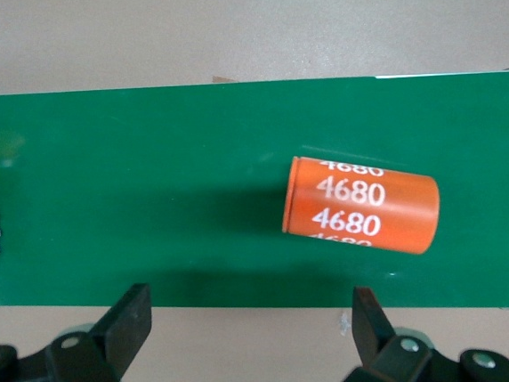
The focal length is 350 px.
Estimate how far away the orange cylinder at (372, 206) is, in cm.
18.0
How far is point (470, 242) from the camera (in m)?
0.216
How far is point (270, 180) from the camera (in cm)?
22.1
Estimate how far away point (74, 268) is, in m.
0.239
